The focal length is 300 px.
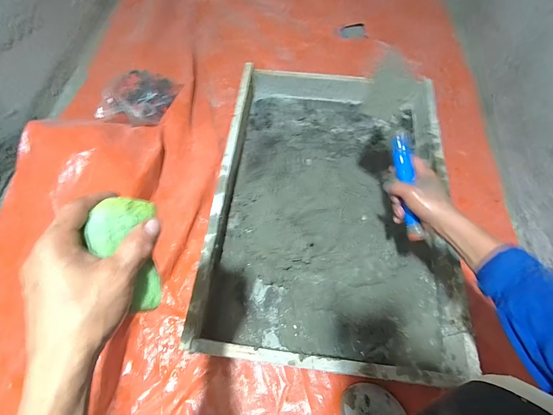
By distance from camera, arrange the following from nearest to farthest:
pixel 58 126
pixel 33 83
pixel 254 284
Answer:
pixel 254 284
pixel 58 126
pixel 33 83

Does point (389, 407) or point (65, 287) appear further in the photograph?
point (389, 407)

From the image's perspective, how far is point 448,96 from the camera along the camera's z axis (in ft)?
3.130

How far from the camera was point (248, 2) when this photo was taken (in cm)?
118.2

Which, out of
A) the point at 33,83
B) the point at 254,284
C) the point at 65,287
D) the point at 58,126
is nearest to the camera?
the point at 65,287

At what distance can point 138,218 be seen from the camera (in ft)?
0.832

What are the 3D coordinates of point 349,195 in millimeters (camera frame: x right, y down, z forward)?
(176, -27, 734)

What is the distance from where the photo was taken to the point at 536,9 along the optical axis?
784 mm

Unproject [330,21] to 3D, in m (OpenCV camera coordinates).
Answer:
(0.191, -0.661, 1.114)

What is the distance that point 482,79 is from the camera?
0.957 meters

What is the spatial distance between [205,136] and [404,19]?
0.821 m

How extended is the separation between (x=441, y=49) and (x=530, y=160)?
1.563 feet

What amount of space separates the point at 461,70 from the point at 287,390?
3.342 feet

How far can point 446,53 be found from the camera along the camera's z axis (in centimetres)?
98.9

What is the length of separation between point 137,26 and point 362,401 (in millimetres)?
1237

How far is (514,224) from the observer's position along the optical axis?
75.5cm

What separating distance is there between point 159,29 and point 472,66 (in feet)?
3.394

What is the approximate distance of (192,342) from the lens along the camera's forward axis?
53.1 centimetres

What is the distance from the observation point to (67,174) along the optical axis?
70.1 cm

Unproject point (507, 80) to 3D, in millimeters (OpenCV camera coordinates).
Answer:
(632, -346, 862)

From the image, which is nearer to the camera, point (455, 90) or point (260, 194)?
point (260, 194)

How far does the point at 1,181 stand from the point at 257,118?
27.13 inches

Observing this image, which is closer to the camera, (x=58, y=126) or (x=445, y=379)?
(x=445, y=379)
